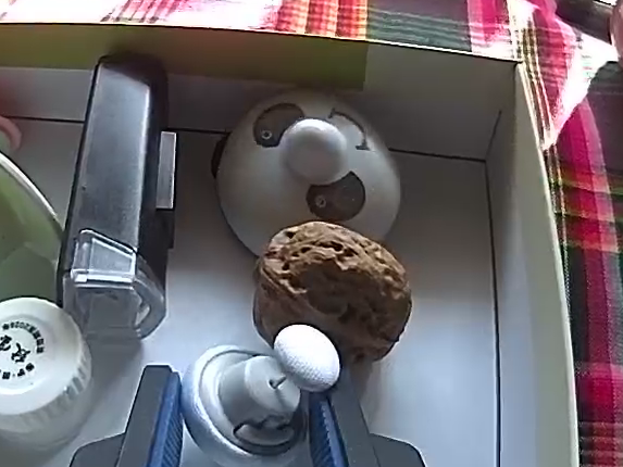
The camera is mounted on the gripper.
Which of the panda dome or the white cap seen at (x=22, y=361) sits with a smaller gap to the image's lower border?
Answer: The white cap
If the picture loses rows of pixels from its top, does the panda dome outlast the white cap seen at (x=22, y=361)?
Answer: No
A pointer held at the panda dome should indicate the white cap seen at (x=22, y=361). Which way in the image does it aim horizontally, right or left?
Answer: Left
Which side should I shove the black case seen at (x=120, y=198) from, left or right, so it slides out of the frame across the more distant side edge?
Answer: Left
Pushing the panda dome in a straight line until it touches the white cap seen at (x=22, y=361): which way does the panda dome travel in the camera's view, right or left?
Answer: Left
